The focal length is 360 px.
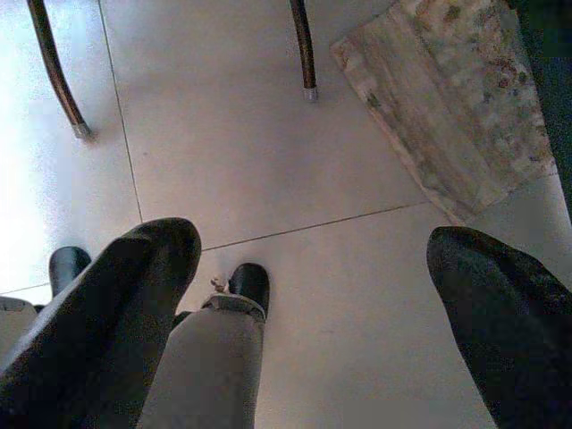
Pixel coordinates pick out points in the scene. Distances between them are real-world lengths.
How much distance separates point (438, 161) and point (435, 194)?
6.3 centimetres

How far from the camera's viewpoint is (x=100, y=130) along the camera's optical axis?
62.0 cm

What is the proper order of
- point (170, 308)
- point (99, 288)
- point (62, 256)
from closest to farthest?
point (99, 288) → point (170, 308) → point (62, 256)

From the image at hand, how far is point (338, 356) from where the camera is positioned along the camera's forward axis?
0.642m

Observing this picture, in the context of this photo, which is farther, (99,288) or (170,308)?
(170,308)

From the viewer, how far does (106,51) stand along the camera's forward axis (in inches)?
24.45

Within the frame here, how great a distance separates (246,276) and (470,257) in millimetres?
557

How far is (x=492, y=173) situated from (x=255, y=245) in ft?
1.536

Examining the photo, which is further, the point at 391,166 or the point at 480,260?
the point at 391,166

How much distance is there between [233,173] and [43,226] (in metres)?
0.334

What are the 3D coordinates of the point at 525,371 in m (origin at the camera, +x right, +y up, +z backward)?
(0.043, -0.029, -0.065)

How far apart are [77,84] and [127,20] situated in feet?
0.466

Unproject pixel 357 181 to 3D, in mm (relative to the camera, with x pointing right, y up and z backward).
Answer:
(129, 52, -656)

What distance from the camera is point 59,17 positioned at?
620mm

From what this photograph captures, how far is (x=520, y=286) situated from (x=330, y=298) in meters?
0.593

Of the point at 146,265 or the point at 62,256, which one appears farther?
the point at 62,256

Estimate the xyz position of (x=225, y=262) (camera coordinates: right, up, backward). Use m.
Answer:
(-0.105, -0.090, -0.629)

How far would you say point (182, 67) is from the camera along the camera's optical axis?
24.81 inches

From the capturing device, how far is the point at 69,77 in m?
0.618

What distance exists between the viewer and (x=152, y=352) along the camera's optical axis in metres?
0.076

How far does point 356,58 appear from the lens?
0.655 metres

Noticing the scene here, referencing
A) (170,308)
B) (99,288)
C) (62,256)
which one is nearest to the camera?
(99,288)

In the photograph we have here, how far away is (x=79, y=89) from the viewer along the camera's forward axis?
62.1cm
